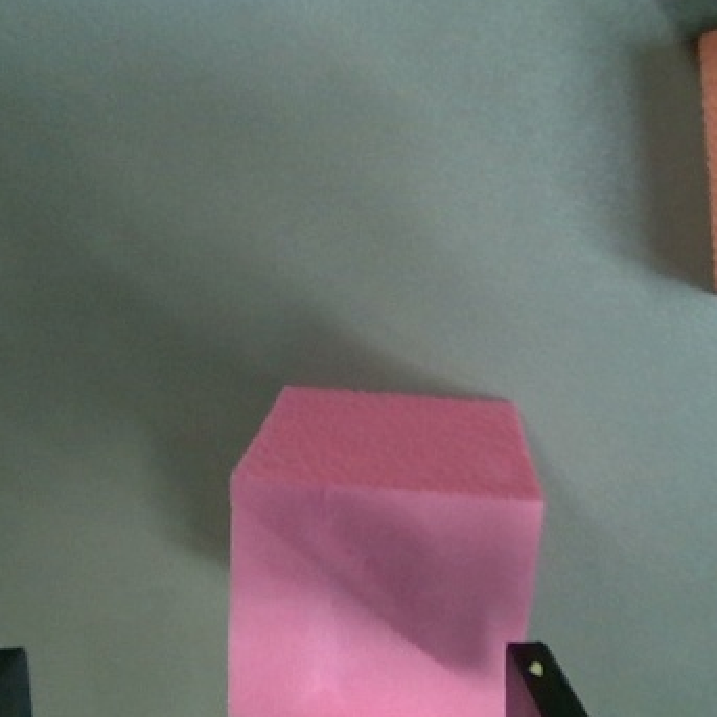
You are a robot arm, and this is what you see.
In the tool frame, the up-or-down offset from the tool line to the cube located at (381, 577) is 0.7 in up.
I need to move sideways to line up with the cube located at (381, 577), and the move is 0.9 in to the right.
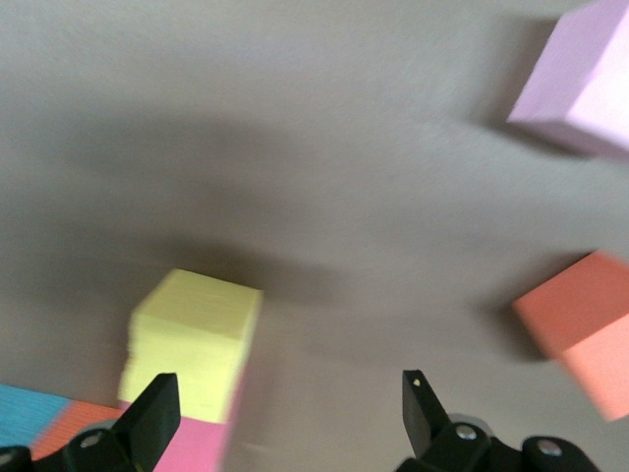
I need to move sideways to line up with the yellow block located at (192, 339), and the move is 2.1 in to the left.
